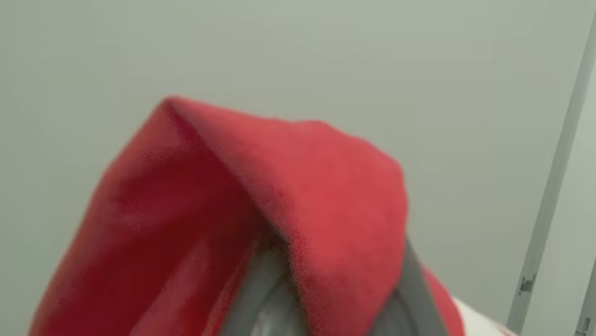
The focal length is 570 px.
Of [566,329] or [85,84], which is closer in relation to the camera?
[85,84]

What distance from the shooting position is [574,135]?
1.02 m

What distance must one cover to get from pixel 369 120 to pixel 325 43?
13.9 cm

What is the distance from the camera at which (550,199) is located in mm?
1070

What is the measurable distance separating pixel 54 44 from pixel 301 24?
0.28 meters

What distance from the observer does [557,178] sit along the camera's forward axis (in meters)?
1.06

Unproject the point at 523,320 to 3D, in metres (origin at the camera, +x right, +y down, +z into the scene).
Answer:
(0.418, 0.283, 1.038)

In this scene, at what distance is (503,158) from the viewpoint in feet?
3.37

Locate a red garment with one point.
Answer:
[296,181]

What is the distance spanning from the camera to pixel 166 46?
0.58 meters

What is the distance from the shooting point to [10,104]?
0.51 m

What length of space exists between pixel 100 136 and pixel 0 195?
0.328 ft

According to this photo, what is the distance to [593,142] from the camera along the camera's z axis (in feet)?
3.27

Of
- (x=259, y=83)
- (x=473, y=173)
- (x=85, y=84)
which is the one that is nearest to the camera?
(x=85, y=84)

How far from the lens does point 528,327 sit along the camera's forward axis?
3.392ft

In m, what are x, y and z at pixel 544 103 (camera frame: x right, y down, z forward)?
(0.480, -0.125, 1.066)

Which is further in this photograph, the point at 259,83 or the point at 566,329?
the point at 566,329

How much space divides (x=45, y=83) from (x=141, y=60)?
0.09 m
